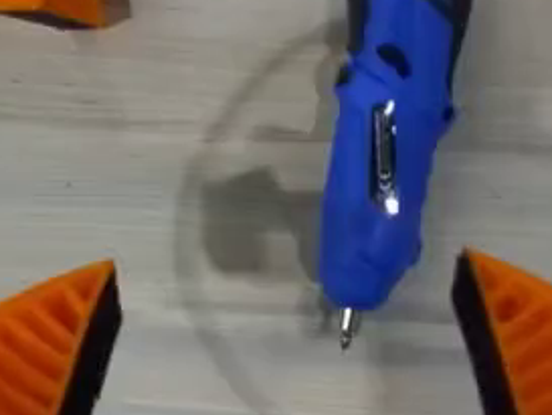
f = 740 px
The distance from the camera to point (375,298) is 33.8 cm.
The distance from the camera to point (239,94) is 36.6 cm.
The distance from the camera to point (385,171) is 32.3 cm.
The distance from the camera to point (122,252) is 38.1 cm.
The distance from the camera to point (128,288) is 38.4 cm.
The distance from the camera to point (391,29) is 32.1 cm.
